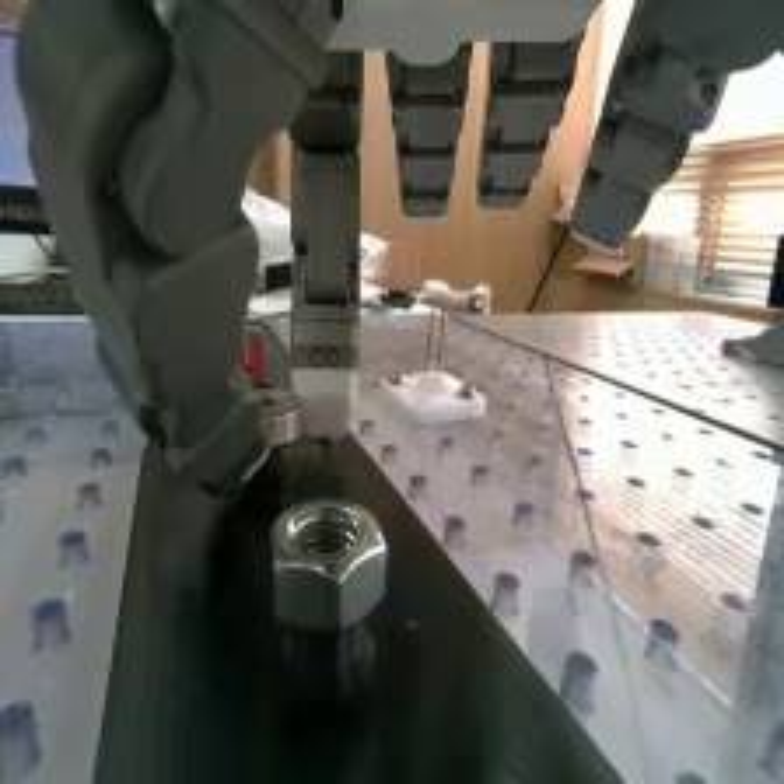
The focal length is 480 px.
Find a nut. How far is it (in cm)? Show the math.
Location: (327, 558)
Opposite edges: (274, 567), (383, 567)
Span in pixels = 383 - 274 = 109 px
Actual span ≈ 1.7 cm
Depth = focal length * actual span / span in pixels = 480 * 1.7 / 109 = 7.5 cm
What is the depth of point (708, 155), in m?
2.639
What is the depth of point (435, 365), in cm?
29.1
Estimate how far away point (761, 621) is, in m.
0.109
